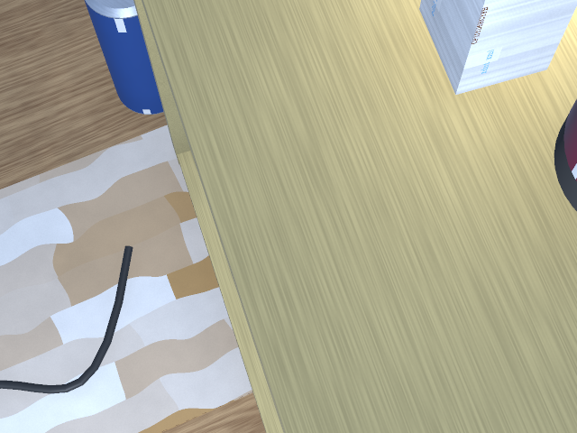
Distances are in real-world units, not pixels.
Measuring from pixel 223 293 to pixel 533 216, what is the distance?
0.32 meters

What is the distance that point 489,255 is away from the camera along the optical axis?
35.2 centimetres

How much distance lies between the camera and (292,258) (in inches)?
13.85

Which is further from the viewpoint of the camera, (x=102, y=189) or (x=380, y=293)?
(x=102, y=189)

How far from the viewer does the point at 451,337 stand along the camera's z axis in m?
0.34

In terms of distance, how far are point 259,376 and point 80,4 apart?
336 mm

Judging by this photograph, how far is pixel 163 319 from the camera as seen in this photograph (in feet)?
2.12

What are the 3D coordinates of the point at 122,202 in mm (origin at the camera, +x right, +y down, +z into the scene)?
(-120, -10, 680)

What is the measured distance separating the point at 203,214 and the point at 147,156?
71 millimetres

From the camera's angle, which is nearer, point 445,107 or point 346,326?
point 346,326

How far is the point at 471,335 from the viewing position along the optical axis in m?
0.34

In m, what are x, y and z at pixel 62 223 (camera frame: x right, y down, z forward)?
(-0.162, 0.005, 0.674)

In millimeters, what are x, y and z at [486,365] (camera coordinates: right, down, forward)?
(71, 53, 336)

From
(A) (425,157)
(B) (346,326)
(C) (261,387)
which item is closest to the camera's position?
(B) (346,326)

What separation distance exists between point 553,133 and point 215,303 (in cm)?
33.3

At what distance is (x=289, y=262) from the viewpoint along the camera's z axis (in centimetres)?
35.1

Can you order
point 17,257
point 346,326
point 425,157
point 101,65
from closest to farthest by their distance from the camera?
point 346,326, point 425,157, point 17,257, point 101,65

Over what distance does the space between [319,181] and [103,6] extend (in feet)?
0.93

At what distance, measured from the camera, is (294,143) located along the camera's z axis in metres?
0.37

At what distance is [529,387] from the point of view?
0.33m

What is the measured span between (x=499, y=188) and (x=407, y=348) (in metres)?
0.07

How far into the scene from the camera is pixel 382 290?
34.7 centimetres

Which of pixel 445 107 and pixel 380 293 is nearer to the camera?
pixel 380 293
